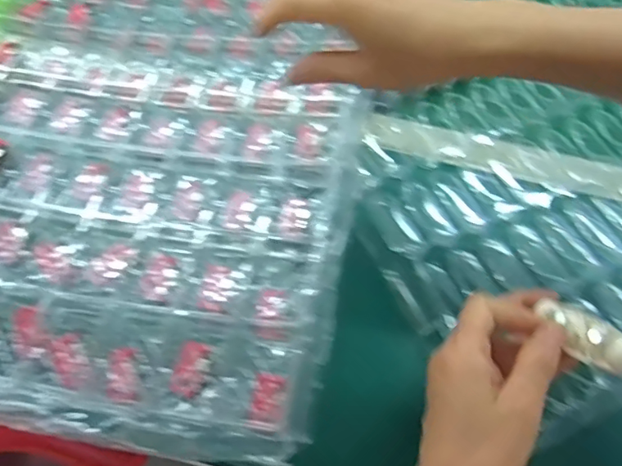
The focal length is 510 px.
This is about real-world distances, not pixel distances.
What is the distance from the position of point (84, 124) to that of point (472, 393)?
1.265ft

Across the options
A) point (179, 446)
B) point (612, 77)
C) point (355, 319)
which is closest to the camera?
point (612, 77)

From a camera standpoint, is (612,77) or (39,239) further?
(39,239)

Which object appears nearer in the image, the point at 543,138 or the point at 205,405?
the point at 205,405

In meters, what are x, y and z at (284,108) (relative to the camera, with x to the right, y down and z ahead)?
(-0.023, -0.107, 0.442)

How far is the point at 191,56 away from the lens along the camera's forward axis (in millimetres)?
485

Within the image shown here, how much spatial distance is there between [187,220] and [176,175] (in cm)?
4.8

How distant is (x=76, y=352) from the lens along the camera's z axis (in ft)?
1.173

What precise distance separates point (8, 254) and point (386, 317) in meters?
0.292

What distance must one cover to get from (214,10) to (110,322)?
1.069ft

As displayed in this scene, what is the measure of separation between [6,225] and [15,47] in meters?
0.199

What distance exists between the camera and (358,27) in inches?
11.20

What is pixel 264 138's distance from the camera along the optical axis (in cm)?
44.2

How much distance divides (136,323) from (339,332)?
5.75 inches

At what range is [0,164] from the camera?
0.436m

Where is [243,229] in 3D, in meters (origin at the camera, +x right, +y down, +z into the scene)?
(-0.053, -0.003, 0.402)

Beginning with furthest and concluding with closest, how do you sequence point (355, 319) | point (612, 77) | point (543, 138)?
point (543, 138) > point (355, 319) > point (612, 77)

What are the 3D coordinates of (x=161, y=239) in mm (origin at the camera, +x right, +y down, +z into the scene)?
(-118, 5, 410)

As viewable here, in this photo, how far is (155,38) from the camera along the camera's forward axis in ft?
1.648

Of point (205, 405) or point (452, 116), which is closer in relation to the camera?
point (205, 405)

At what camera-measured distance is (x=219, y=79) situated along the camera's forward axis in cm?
47.4

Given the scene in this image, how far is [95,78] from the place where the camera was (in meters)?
0.485

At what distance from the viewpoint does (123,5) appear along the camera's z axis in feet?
1.745
